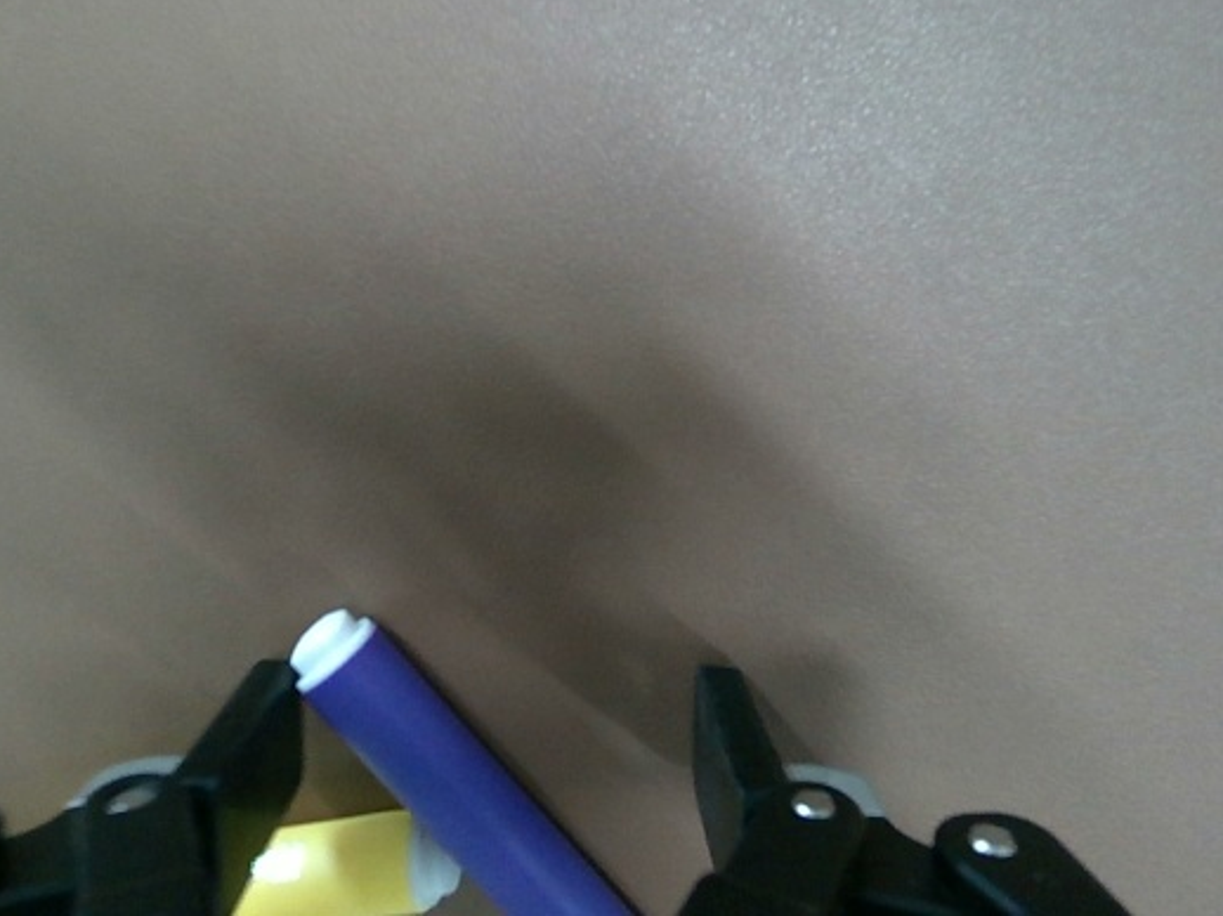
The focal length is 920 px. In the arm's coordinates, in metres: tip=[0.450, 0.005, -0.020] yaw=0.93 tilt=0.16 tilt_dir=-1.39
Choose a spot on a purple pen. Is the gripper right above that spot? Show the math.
Purple pen: pixel (463, 777)
Where the gripper would land: (495, 705)
Gap right in the picture ≈ -0.002 m
Gap up in the picture ≈ 0.000 m
Picture right, in the arm's axes = (cos(yaw), sin(yaw)) = (cos(0.93), sin(0.93)) = (0.598, 0.802)
Picture up, in the arm's axes = (-sin(yaw), cos(yaw)) = (-0.802, 0.598)
Move = gap right * picture right + gap up * picture up = -0.002 * (0.598, 0.802) + 0.000 * (-0.802, 0.598) = (-0.001, -0.002) m
Target = tip + move = (0.450, 0.005) + (-0.001, -0.002) = (0.449, 0.003) m
Distance to move = sqrt((-0.001)^2 + (-0.002)^2) = 0.002 m
Lined up (within 0.02 m)? 0.002 < 0.02, so yes
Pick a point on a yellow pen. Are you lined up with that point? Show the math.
Yellow pen: pixel (322, 858)
Where the gripper would land: (495, 705)
Gap right in the picture ≈ -0.027 m
Gap up in the picture ≈ -0.018 m
Picture right, in the arm's axes = (cos(yaw), sin(yaw)) = (cos(0.93), sin(0.93)) = (0.598, 0.802)
Picture up, in the arm's axes = (-sin(yaw), cos(yaw)) = (-0.802, 0.598)
Move = gap right * picture right + gap up * picture up = -0.027 * (0.598, 0.802) + (-0.018) * (-0.802, 0.598) = (-0.002, -0.032) m
Target = tip + move = (0.450, 0.005) + (-0.002, -0.032) = (0.448, -0.027) m
Distance to move = sqrt((-0.002)^2 + (-0.032)^2) = 0.032 m
Lined up (within 0.02 m)? 0.032 >= 0.02, so no
